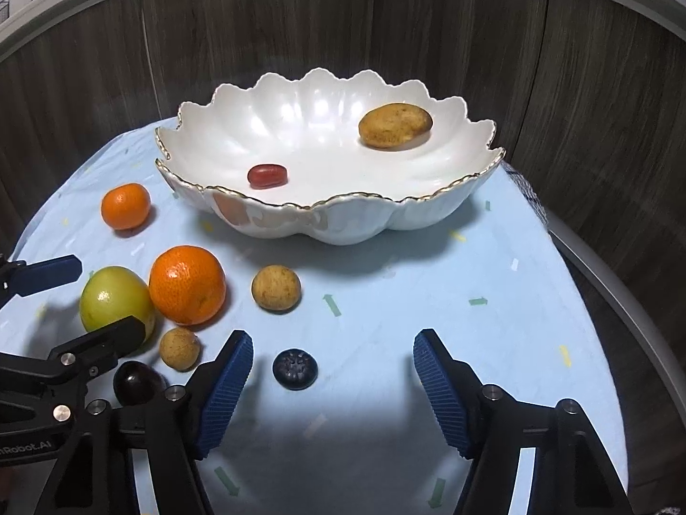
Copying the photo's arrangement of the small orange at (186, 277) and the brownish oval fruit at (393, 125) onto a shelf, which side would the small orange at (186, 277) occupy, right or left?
left

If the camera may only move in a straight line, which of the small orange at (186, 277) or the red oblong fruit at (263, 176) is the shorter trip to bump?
the small orange

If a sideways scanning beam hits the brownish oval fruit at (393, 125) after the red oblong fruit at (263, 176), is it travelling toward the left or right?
right

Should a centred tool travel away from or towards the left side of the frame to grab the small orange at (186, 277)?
towards

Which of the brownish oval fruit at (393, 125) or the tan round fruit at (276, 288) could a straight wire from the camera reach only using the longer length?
the brownish oval fruit

